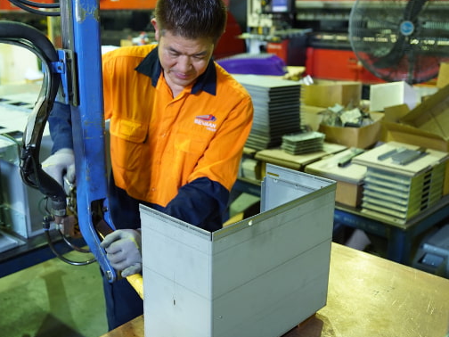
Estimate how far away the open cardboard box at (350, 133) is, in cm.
260.0
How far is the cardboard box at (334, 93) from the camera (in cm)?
298.6
